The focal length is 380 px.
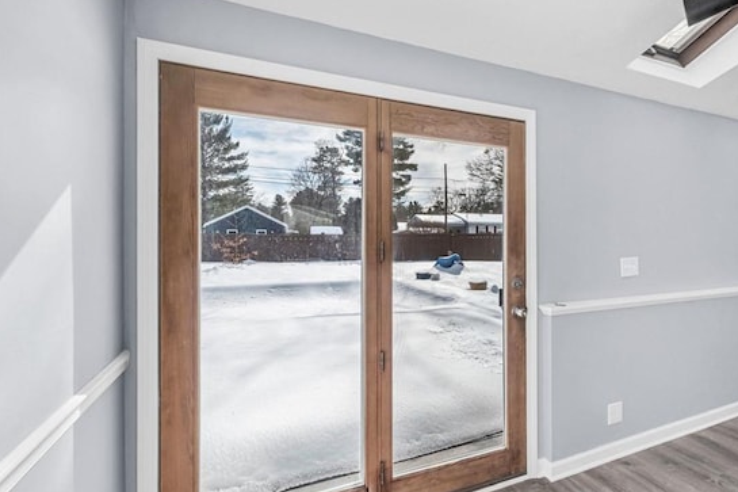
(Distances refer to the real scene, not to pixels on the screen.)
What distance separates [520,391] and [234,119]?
2035mm

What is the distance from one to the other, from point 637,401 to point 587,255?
3.49 ft

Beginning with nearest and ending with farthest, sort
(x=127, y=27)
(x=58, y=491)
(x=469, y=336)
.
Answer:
(x=58, y=491)
(x=127, y=27)
(x=469, y=336)

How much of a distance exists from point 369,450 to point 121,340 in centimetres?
116

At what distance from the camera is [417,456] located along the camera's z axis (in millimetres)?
1962

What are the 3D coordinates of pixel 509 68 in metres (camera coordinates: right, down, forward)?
(0.80, -1.00, 2.09)

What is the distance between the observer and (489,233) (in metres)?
2.08

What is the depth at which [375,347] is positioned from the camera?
184 cm

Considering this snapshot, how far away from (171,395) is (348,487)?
0.91 m

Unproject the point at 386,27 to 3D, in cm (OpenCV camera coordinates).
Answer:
(9, -102, 176)

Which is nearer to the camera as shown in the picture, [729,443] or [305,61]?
[305,61]

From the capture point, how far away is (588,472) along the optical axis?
223cm

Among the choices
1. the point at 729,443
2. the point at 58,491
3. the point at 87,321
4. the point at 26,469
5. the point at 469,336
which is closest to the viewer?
the point at 26,469

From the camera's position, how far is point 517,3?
1671mm

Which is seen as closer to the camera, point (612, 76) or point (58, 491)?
point (58, 491)

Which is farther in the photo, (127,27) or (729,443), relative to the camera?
(729,443)

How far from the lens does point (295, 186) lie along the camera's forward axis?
5.64 ft

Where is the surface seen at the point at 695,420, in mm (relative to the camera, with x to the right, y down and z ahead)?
(2357, 1258, 2656)

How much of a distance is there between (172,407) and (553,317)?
195 cm

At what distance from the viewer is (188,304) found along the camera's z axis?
1.55m

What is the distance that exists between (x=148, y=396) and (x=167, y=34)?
4.56ft

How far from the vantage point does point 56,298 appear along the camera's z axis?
37.1 inches

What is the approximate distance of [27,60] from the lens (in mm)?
820
